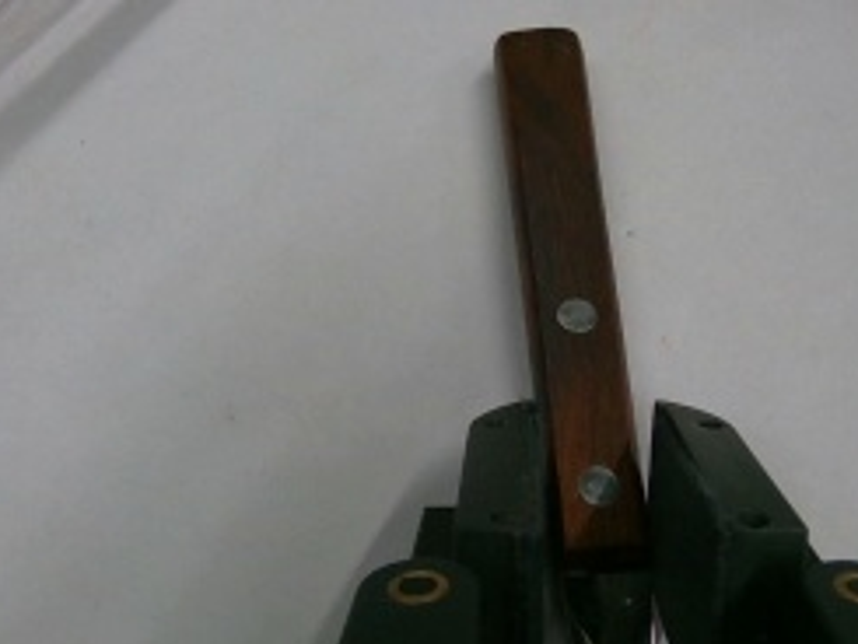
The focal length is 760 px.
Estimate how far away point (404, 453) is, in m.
0.116
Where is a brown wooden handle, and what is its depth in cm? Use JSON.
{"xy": [572, 313], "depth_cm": 9.9}
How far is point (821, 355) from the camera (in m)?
0.124
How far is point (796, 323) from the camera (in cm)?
12.7
